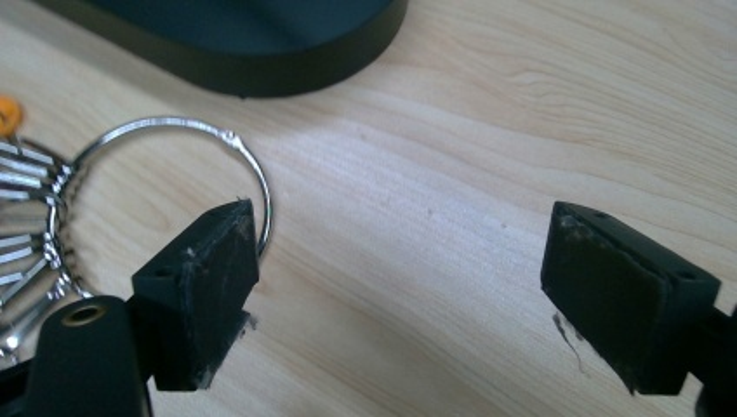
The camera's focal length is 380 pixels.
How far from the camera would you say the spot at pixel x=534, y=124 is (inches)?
7.4 in
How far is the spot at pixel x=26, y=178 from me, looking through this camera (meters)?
0.153 m
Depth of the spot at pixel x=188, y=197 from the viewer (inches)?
6.4 in
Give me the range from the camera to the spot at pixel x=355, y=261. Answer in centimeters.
15.8 cm
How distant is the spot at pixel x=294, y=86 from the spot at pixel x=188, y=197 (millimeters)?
68 mm
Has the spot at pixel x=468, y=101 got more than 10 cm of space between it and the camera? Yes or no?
yes
